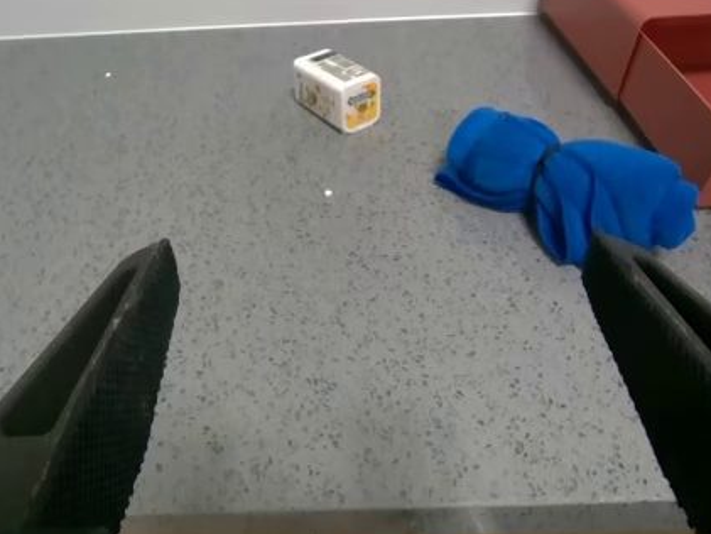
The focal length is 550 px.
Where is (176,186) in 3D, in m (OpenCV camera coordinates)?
(-0.140, -0.063, 0.424)

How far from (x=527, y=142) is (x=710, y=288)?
147 mm

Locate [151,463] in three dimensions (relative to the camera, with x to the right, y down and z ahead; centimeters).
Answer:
(-10.2, 9.8, 26.6)

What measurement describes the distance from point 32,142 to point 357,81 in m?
0.292

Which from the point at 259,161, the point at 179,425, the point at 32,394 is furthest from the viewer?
the point at 259,161

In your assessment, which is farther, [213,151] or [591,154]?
[213,151]

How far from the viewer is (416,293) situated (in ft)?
1.125

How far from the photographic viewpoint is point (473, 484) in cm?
25.9

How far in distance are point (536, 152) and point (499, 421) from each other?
190 mm

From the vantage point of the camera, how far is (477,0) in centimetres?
63.3

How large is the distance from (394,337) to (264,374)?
78mm

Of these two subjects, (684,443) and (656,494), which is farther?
(656,494)

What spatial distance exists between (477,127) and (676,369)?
338 mm

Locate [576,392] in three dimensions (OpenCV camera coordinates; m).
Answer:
(0.118, 0.067, 0.293)

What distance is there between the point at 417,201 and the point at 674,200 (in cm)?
16.3

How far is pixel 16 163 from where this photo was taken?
1.480 feet

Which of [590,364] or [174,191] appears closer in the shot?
[590,364]

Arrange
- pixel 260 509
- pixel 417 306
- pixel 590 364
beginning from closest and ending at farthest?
pixel 260 509, pixel 590 364, pixel 417 306

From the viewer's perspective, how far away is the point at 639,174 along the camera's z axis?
33.6 cm

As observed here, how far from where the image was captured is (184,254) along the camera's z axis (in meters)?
0.370

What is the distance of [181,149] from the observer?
0.461 m

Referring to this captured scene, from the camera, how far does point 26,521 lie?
59 millimetres

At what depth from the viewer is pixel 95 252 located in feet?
1.223
